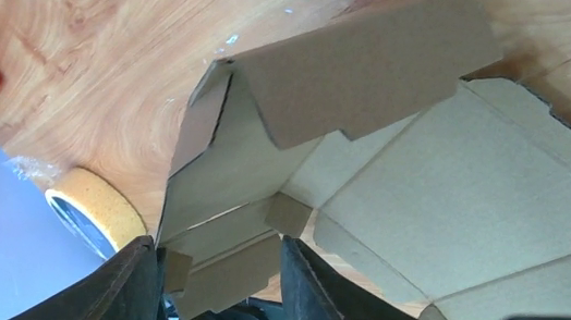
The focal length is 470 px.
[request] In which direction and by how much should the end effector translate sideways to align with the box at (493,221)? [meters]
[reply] right: 0.123 meters
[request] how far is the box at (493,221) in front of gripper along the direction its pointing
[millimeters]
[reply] around 35 millimeters
